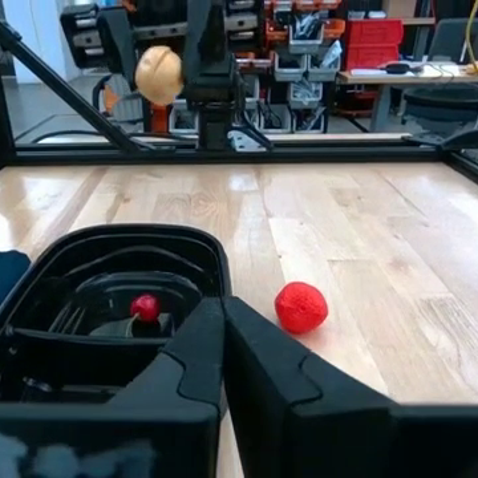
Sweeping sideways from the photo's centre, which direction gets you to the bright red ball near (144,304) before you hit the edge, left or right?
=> Left
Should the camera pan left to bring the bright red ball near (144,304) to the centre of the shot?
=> Yes
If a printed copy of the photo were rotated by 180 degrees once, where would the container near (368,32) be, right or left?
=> Left
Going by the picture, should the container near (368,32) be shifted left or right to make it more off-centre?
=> Right
